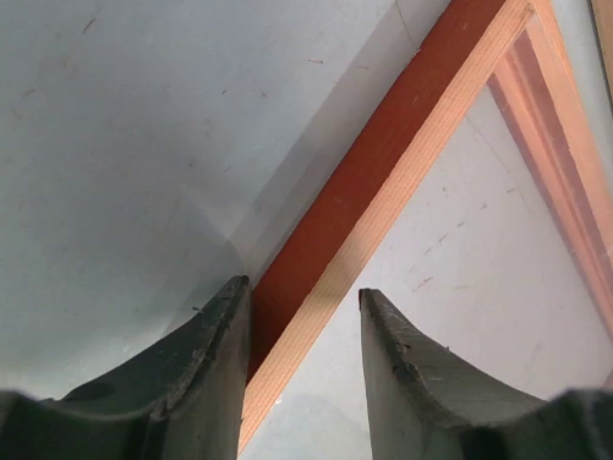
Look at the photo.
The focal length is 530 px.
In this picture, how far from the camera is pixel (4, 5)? Looks like 94 millimetres.
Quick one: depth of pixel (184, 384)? It's roughly 80 millimetres from the lens.
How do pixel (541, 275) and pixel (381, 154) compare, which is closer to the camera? Looks like pixel (381, 154).
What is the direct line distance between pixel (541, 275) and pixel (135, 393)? Around 256 millimetres.
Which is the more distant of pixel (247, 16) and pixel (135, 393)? Pixel (247, 16), by depth.
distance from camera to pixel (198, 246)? I'd estimate 138 millimetres.
